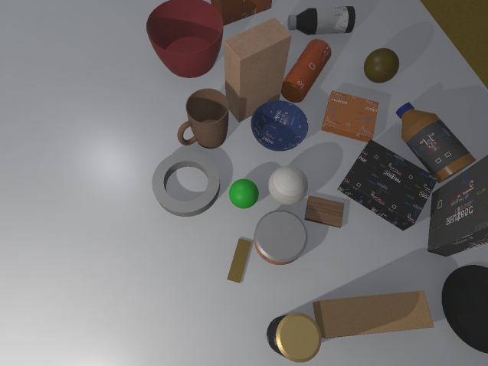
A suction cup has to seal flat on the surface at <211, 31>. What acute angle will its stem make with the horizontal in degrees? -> approx. 16°
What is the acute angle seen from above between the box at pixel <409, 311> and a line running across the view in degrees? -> approx. 5°
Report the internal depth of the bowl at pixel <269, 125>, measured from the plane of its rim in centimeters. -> approx. 3.8 cm
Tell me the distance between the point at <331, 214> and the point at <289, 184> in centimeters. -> approx. 10.0 cm
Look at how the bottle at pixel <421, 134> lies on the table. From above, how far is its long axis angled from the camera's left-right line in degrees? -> approx. 62°
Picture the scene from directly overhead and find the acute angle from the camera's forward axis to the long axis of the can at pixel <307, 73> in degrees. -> approx. 27°
